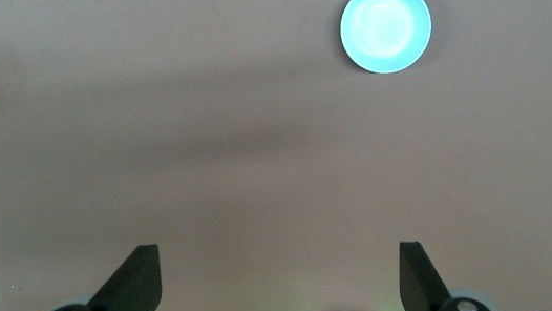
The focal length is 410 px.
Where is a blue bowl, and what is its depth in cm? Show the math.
Pixel: (386, 25)
Opposite edges: (341, 27), (430, 27)
Apparent span = 430 − 341 = 89 px
True span ≈ 12.1 cm
Distance = focal length × true span ÷ apparent span = 410 × 12.1 ÷ 89 = 55.7 cm
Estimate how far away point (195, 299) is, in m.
0.714
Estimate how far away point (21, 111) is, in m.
0.641
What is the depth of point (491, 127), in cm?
60.4
